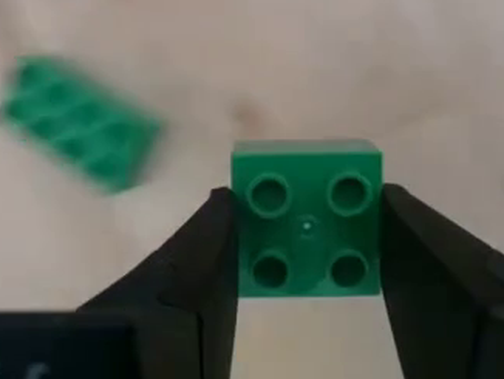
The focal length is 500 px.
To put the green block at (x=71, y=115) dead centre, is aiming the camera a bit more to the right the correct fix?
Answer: No.
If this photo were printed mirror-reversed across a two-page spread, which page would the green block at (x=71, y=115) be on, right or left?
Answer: Right.
